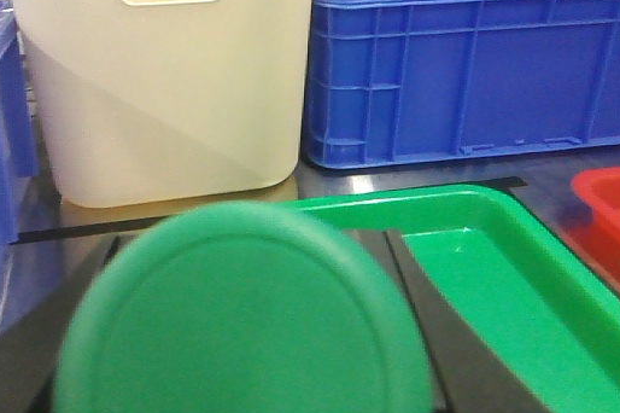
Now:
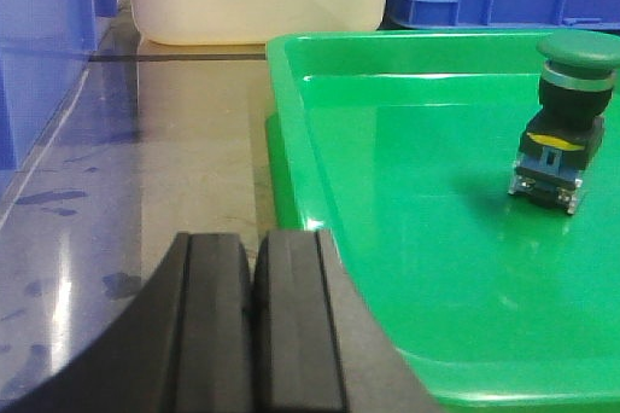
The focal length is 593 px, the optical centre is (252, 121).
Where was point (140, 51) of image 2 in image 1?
[63, 219]
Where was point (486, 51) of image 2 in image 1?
[391, 215]
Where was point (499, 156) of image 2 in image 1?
hidden
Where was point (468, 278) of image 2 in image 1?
out of view
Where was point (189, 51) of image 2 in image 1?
[113, 217]
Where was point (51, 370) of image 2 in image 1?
out of view
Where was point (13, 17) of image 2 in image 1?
out of view
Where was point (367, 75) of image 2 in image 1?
hidden
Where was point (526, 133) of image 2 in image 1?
hidden
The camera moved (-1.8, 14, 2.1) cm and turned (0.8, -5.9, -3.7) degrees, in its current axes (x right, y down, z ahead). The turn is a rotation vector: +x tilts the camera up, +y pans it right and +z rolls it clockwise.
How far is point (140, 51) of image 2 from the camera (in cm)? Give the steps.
Same point in image 1: (63, 219)
Lens distortion: small
With the camera's turn undone = (63, 219) rotated by (-0.8, 5.9, 3.7) degrees = (122, 215)
Parallax in y = 215 - 51 = 164 px
Pixels from centre = 215 - 121 = 94 px
Depth = (focal length * move down - pixels from centre * move ahead) / parallax = (593 * 14 - 94 * 2.1) / 164 = (8302 - 197.4) / 164 = 8104.6 / 164 = 49.4 cm
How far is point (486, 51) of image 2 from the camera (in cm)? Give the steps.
Same point in image 1: (391, 215)
Lens distortion: small
With the camera's turn undone = (391, 215) rotated by (-0.8, 5.9, 3.7) degrees = (451, 238)
Parallax in y = 238 - 51 = 187 px
Pixels from centre = 238 - 121 = 117 px
Depth = (focal length * move down - pixels from centre * move ahead) / parallax = (593 * 14 - 117 * 2.1) / 187 = (8302 - 245.7) / 187 = 8056.3 / 187 = 43.1 cm
